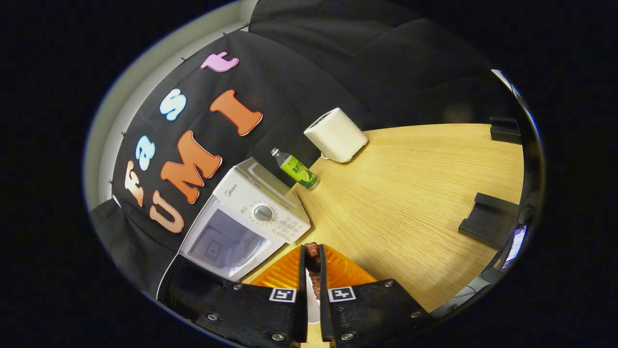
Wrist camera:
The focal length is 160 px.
* **Euclidean the wooden table at pixel [410, 193]–the green bottle at pixel [297, 169] (centimeters):** 36.8
* **the white appliance at pixel [335, 134] distance to camera (centimeters):** 42.2
* **true distance the white microwave at pixel [263, 212] to the white appliance at pixel [335, 134] (centimeters):** 30.6
